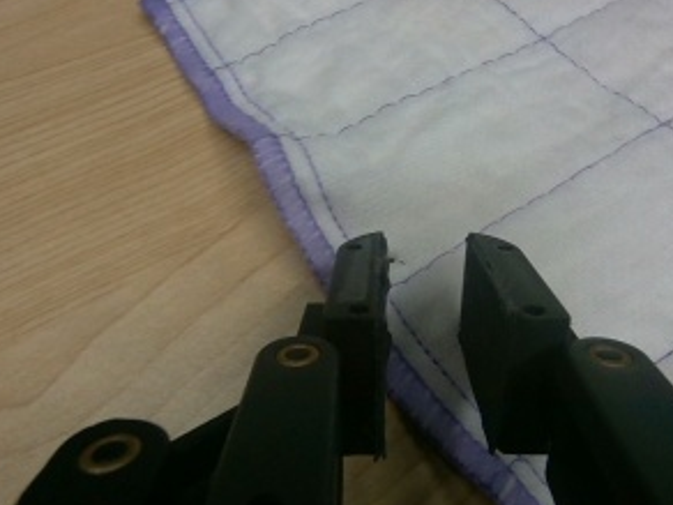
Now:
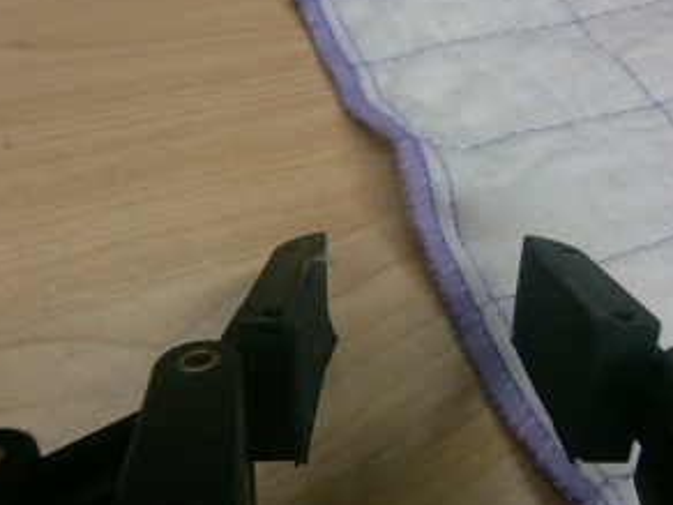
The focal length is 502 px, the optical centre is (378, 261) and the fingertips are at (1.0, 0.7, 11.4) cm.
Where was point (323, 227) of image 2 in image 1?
[186, 242]
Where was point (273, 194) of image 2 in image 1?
[132, 219]
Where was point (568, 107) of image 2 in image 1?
[445, 62]
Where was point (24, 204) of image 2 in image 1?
out of view
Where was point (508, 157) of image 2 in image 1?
[380, 133]
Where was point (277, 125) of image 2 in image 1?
[134, 147]
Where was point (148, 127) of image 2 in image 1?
out of view
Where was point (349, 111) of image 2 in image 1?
[211, 120]
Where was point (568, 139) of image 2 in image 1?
[446, 98]
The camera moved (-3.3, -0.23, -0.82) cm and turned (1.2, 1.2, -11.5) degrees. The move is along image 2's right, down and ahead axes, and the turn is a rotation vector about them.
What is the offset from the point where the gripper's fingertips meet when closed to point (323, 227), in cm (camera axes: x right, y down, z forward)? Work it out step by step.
In image 1: (186, 242)
Lens distortion: small
Corrected for the turn = (186, 242) rotated by (-1.2, -1.2, 11.5) degrees = (181, 213)
Disparity in x = 181 - 323 = -142 px
Pixels from centre = 181 - 378 = -197 px
Depth = (focal length × move right - pixels from centre × move ahead) / disparity = (502 × (-3.3) - (-197) × (-0.82)) / (-142) = (-1656.6 - 161.54) / (-142) = -1818.14 / (-142) = 12.8 cm
Right of the camera = (x - centre x) × depth / focal length = (323 - 378) × 12.8 / 502 = -1.4 cm
Down from the camera = (y - centre y) × depth / focal length = (227 - 261) × 12.8 / 502 = -0.9 cm
Offset = (right, down, depth) - fingertips = (-1.4, -0.9, 12.8) - (1.0, 0.7, 11.4) = (-2.4, -1.6, 1.4) cm
If I closed now, would that point be between the fingertips? no
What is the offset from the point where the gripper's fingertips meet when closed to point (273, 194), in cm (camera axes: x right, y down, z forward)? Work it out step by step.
In image 1: (132, 219)
Lens distortion: small
Corrected for the turn = (132, 219) rotated by (-1.2, -1.2, 11.5) degrees = (132, 180)
Disparity in x = 132 - 273 = -141 px
Pixels from centre = 132 - 378 = -246 px
Depth = (focal length × move right - pixels from centre × move ahead) / disparity = (502 × (-3.3) - (-246) × (-0.82)) / (-141) = (-1656.6 - 201.72) / (-141) = -1858.32 / (-141) = 13.2 cm
Right of the camera = (x - centre x) × depth / focal length = (273 - 378) × 13.2 / 502 = -2.8 cm
Down from the camera = (y - centre y) × depth / focal length = (194 - 261) × 13.2 / 502 = -1.8 cm
Offset = (right, down, depth) - fingertips = (-2.8, -1.8, 13.2) - (1.0, 0.7, 11.4) = (-3.8, -2.5, 1.8) cm
If I closed now, would that point be between the fingertips? no
